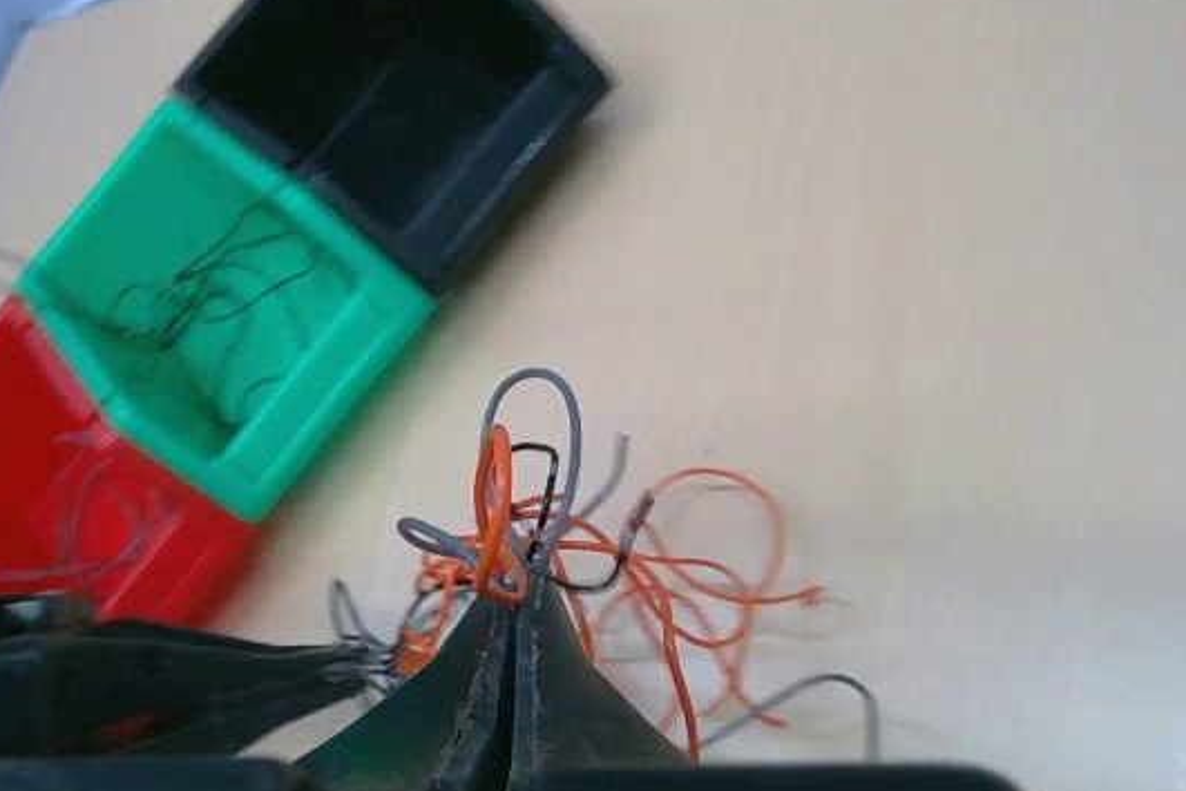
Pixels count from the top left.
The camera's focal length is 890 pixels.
Q1. If I push the black plastic bin at column 400, row 77 from its right side, will it move away from the centre or toward the centre of the photo?
A1. Away from the centre.

Q2. Would turning the camera to the left make the black plastic bin at column 400, row 77 drift toward the edge of the frame?
A2. No.

